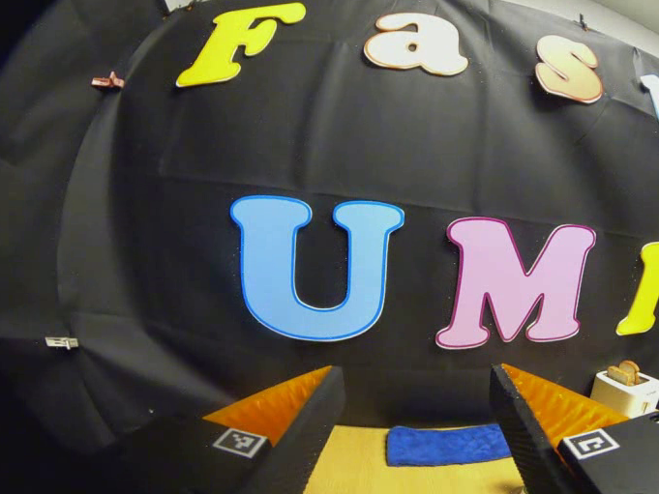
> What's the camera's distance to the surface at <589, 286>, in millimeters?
497
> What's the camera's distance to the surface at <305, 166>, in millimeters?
574
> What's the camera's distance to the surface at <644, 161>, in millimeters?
428
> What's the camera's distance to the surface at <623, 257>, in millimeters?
464
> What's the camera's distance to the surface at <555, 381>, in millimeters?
546
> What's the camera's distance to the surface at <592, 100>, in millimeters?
457
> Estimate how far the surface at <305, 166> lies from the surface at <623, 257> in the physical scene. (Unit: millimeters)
755
